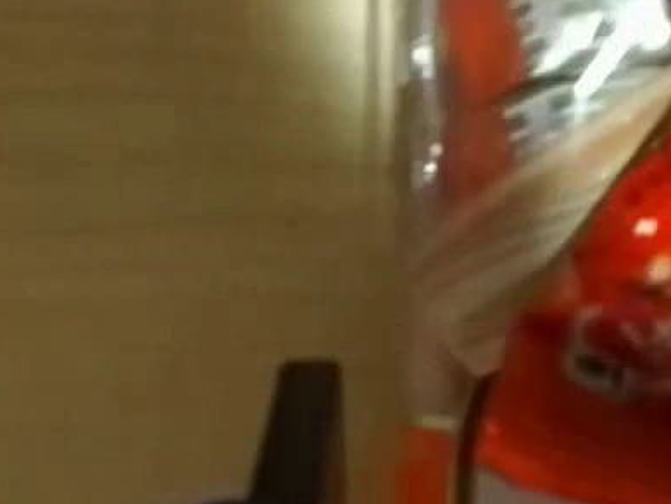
Question: Quick sanity check: pixel x=202, y=378 more than 35 centimeters out from the camera? Return a boolean.
Answer: False

Question: Quick sanity check: pixel x=551, y=270 more than 7 centimeters out from the camera? Return a boolean.
Answer: True

Question: Quick sanity check: pixel x=197, y=35 more than 9 centimeters out from the camera? Return a boolean.
Answer: True

Question: Quick sanity check: pixel x=597, y=277 more than 10 centimeters out from the camera? Return a boolean.
Answer: True

